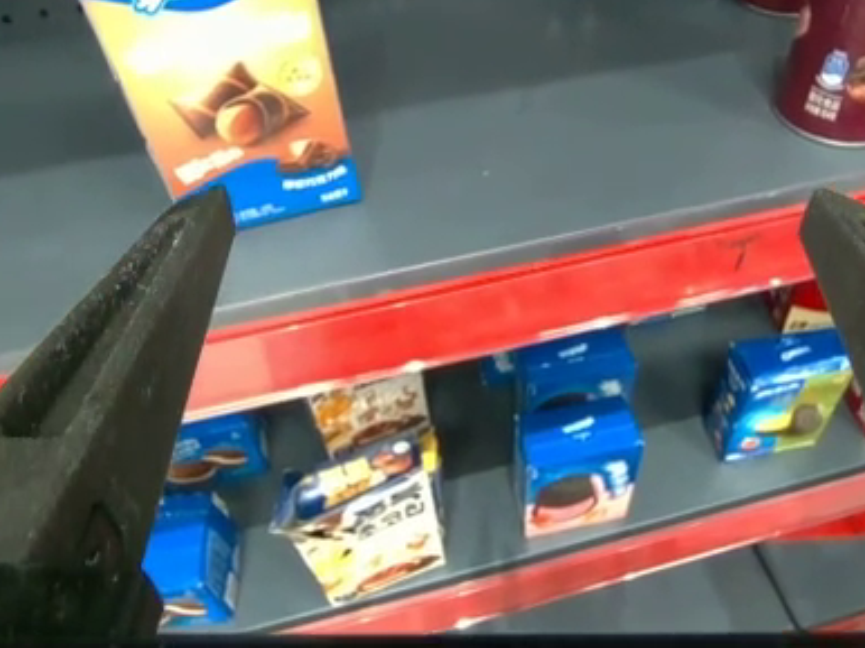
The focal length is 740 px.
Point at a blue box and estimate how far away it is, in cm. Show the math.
Position in the image: (202, 43)
Endpoints: (115, 78), (323, 32)
Size in the image = sqrt((323 - 115)**2 + (78 - 32)**2) = 213 px
Physical size ~ 8.4 cm
Distance = focal length * physical size / size in the image = 740 * 8.4 / 213 = 29.2 cm
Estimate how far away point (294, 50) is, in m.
0.302
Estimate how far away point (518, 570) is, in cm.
65.6
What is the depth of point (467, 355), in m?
0.352
